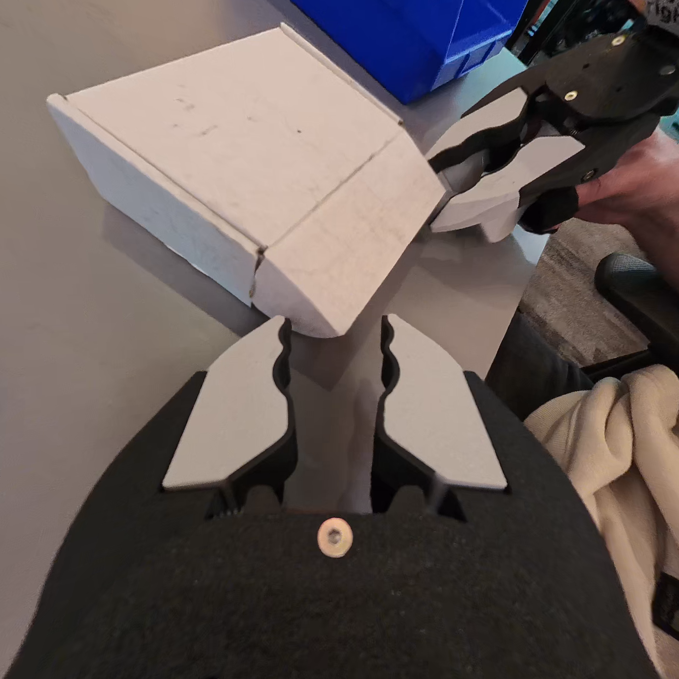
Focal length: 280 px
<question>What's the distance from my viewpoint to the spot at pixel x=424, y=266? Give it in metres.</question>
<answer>Around 0.229 metres.</answer>
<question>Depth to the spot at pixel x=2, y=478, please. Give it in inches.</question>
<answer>Depth: 4.4 inches.</answer>
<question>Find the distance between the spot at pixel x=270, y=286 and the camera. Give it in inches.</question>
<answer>The depth is 5.4 inches.</answer>
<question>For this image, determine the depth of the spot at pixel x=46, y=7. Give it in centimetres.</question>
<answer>19.7 centimetres or so.</answer>
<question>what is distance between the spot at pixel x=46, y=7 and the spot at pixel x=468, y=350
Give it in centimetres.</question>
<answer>About 38.3 centimetres, straight-line.</answer>
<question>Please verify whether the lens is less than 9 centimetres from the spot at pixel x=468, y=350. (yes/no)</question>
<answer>No</answer>
